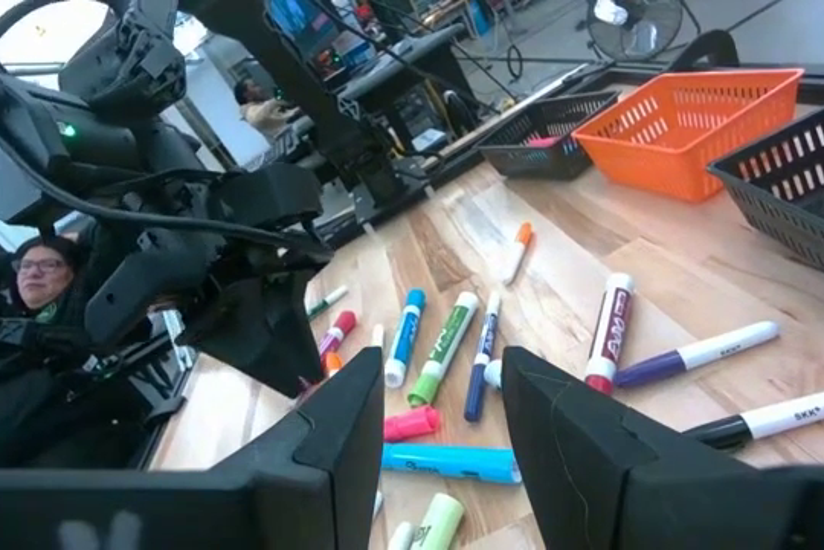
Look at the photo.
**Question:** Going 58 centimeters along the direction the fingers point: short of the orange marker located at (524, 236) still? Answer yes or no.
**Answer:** no

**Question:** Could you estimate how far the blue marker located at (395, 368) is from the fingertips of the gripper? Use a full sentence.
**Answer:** The blue marker located at (395, 368) is located 30.1 centimeters from the end effector's fingertips.

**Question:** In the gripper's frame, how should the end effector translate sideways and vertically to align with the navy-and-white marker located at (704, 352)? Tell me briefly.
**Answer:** It's 15.8 centimeters to the right and 7.7 centimeters down.

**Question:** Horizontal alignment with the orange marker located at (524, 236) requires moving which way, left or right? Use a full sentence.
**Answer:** To bring the tool in line with the orange marker located at (524, 236), nudge it right.

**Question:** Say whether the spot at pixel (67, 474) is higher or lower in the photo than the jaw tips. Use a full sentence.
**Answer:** In the photo, the spot at pixel (67, 474) appears lower than the jaw tips.

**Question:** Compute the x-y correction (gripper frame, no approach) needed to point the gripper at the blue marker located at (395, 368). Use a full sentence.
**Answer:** Move the gripper 1.1 centimeters to the left and 15.7 centimeters down.

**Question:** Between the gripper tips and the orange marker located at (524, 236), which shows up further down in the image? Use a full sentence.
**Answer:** The gripper tips are further down in the image.

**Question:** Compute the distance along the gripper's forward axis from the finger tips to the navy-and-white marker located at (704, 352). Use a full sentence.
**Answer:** Ignoring sideways offset, the navy-and-white marker located at (704, 352) is ahead of the fingertips along the gripper's pointing direction by 14.2 centimeters.

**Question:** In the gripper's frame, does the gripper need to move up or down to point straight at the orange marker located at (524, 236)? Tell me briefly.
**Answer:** Shift down.

